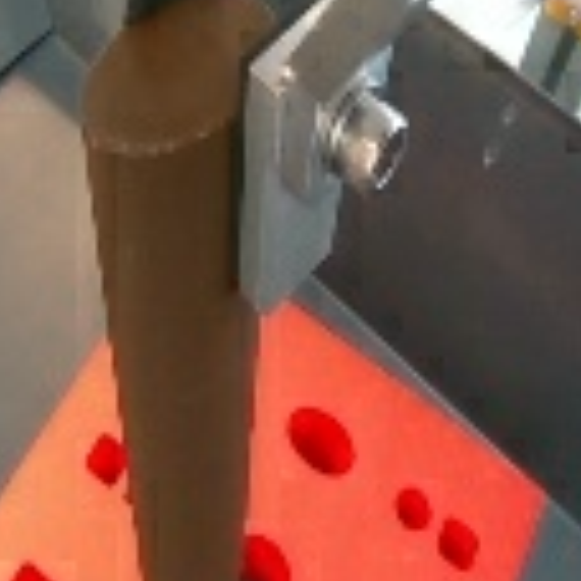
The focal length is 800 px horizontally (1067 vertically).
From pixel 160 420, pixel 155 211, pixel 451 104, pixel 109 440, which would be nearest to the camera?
pixel 155 211

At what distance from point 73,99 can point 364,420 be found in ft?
0.925

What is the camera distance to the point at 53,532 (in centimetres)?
37.4

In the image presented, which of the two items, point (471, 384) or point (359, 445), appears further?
point (471, 384)

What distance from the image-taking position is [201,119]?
0.410 ft

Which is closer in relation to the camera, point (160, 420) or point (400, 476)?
point (160, 420)

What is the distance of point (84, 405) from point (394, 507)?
168 mm

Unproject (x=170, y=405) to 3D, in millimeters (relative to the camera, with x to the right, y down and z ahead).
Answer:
(-25, 18, 161)

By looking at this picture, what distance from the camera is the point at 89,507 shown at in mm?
383

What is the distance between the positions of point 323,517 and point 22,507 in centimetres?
15.1

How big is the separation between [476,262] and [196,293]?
343 mm

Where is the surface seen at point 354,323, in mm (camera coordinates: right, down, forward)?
(39, 16, 519)

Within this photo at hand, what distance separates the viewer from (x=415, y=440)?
1.414ft

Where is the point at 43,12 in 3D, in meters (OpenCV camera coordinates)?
(-0.184, -0.156, 0.583)

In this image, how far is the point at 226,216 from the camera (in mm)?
135

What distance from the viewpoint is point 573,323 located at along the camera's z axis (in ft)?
1.454

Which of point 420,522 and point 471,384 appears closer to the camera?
point 420,522

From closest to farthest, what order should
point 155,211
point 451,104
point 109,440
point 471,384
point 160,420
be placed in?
point 155,211
point 160,420
point 109,440
point 451,104
point 471,384

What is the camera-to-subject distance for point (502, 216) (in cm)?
44.7

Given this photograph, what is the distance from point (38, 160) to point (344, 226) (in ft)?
0.693

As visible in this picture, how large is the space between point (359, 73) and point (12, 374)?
0.391 metres

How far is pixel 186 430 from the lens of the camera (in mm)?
166

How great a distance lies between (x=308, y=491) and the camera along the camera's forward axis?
40.7 cm
